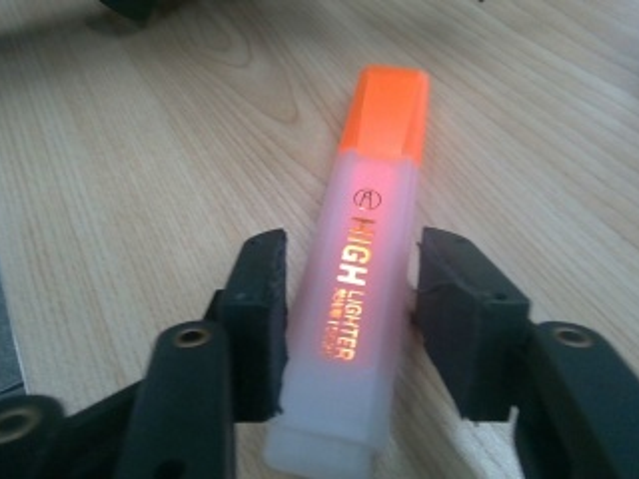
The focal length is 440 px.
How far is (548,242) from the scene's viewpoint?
120 millimetres

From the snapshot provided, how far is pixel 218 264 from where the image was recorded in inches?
4.69

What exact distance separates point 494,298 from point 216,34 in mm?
158

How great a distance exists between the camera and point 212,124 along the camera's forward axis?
0.148 metres

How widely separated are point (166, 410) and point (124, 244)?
0.266 ft

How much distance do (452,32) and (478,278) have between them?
0.443ft

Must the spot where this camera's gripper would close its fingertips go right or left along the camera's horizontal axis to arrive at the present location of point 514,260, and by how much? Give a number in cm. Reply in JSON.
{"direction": "right", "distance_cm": 4.4}

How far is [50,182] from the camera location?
5.38 inches

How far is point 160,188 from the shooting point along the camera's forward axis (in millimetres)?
134

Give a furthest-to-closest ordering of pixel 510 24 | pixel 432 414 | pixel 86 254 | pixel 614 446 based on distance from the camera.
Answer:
pixel 510 24 → pixel 86 254 → pixel 432 414 → pixel 614 446

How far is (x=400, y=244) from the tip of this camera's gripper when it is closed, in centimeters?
2.1

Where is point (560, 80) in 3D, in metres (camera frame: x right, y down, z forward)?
(0.086, -0.057, 0.155)

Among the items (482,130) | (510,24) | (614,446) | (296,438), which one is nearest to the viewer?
(614,446)

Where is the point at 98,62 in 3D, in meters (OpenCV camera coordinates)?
(-0.087, -0.069, 0.169)

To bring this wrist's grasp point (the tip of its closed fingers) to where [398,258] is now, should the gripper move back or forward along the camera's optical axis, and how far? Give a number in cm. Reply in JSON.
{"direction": "back", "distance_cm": 2.4}

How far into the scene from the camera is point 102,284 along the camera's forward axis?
116mm

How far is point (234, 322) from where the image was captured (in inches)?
2.72

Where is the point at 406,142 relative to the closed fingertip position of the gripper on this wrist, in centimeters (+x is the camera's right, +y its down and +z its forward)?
(1.6, -3.4, 1.0)

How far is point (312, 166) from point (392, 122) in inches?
1.10

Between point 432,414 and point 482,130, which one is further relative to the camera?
point 482,130

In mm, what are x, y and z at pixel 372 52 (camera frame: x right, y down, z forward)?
(20, -72, 166)

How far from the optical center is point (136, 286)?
0.116 metres

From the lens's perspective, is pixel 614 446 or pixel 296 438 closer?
pixel 614 446

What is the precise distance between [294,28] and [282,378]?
0.149m

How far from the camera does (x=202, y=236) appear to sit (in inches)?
4.88

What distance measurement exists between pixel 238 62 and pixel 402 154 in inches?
3.29

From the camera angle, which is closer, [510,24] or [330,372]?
[330,372]
